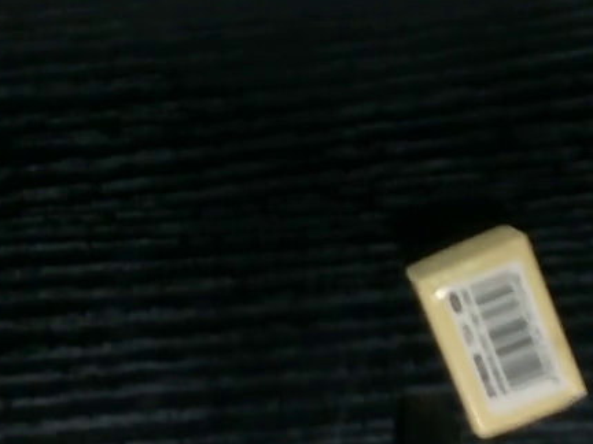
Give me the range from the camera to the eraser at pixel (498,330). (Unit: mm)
Roughly 157 mm from the viewpoint.
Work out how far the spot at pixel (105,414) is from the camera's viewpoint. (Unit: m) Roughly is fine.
Depth: 0.17 m.
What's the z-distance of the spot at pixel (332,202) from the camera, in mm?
170 mm, roughly.
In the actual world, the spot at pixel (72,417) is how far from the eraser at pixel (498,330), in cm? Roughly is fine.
Roughly 9 cm.
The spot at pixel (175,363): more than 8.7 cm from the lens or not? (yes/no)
Yes.
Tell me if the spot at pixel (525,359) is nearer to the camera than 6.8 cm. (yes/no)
No.
